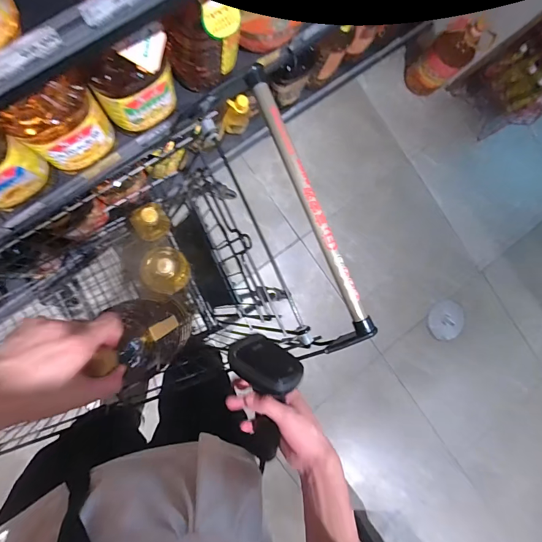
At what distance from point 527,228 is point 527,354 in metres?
0.548

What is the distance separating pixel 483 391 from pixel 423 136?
110.7cm

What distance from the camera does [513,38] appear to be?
1180 millimetres

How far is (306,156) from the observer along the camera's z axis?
4.607 ft

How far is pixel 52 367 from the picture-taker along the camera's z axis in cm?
29.8

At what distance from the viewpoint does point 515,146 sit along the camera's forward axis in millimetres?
1462

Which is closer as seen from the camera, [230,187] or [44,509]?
[44,509]

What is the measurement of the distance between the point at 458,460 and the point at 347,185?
4.117ft

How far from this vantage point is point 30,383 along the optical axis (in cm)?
29.0

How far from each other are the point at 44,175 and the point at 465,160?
154.9cm

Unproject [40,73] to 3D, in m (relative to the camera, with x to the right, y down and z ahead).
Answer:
(-0.298, -0.255, 0.457)

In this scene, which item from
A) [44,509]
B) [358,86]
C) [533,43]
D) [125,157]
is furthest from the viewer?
[358,86]

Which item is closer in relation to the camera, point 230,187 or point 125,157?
point 125,157

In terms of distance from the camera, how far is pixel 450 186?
61.36 inches

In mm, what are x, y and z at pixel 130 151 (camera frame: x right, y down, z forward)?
(-319, -273, 804)

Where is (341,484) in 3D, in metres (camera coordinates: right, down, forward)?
(0.083, 0.249, 0.412)

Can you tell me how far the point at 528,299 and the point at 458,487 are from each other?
85.2 centimetres

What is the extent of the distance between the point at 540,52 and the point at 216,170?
1140mm

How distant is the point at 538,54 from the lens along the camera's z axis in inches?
45.96

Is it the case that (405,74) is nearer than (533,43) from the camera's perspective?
No

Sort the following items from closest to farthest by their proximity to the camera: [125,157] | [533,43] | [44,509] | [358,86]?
[44,509] → [125,157] → [533,43] → [358,86]

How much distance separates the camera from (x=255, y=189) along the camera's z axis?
137.8 centimetres

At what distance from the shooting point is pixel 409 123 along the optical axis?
4.840 feet
